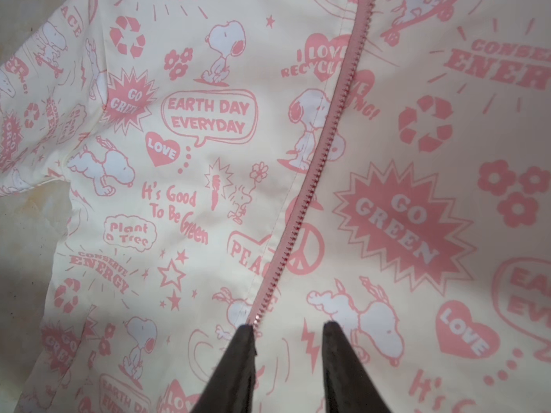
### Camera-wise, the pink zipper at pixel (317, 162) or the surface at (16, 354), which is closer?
The pink zipper at pixel (317, 162)

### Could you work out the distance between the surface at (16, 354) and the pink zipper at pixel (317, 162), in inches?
Around 16.0 in

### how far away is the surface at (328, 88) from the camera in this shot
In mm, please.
Around 162 mm

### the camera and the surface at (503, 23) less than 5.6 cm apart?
Nope

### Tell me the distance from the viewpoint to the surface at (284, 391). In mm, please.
Around 178 mm

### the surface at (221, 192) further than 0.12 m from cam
Yep

